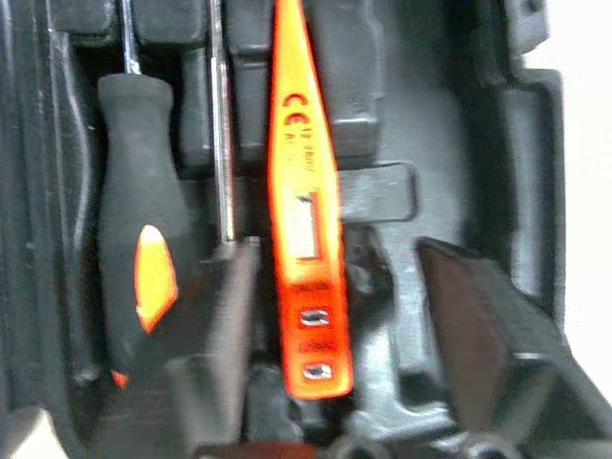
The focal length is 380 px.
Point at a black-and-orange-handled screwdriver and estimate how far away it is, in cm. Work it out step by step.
Location: (142, 252)
Opposite edges: (103, 193), (181, 188)
Span in the image = sqrt((181 - 103)^2 + (193 - 188)^2) = 78 px
Physical span: about 2.1 cm
Depth = focal length * physical span / span in the image = 380 * 2.1 / 78 = 10.2 cm
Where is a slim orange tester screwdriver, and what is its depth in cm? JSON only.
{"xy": [303, 206], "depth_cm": 10.8}
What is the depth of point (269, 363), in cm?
11.5
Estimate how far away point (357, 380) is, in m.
0.12
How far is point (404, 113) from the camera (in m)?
0.14
